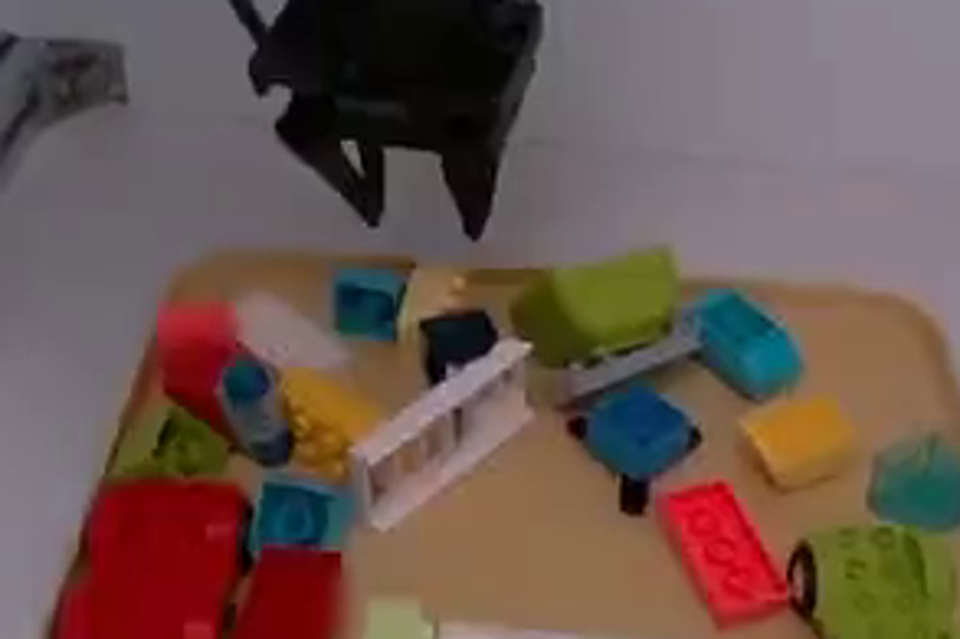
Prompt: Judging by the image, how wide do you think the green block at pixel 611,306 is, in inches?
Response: 1.5 inches

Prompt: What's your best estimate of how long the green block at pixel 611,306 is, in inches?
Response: 3.0 inches

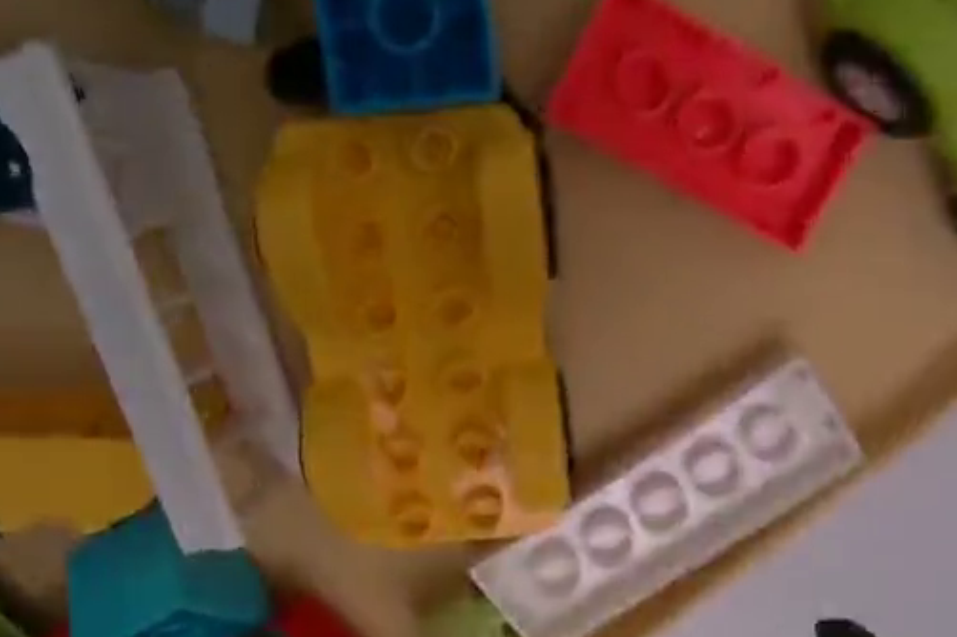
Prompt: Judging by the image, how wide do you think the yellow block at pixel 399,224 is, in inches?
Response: 2.0 inches

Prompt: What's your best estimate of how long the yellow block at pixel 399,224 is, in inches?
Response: 3.6 inches

